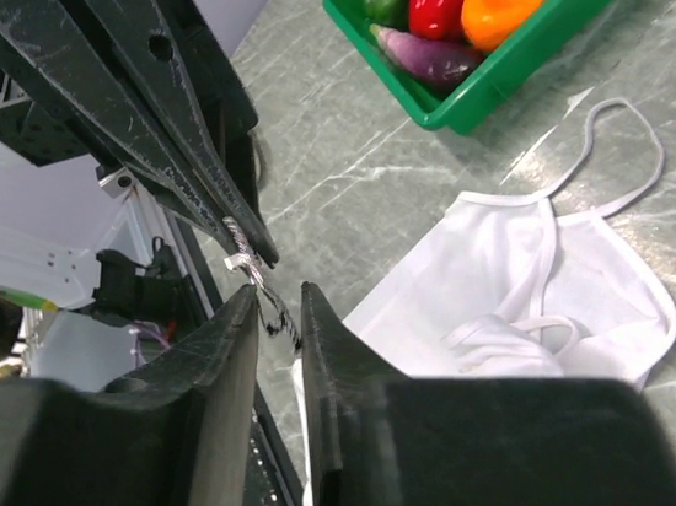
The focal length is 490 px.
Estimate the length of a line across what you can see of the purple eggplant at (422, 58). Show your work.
Actual size ≈ 3.8 cm
Opposite edges: (418, 78), (427, 39)
Size in pixels = sqrt((427 - 418)^2 + (78 - 39)^2) = 40 px
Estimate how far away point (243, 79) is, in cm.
72.8
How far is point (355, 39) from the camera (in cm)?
48.5
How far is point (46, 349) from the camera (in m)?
1.021
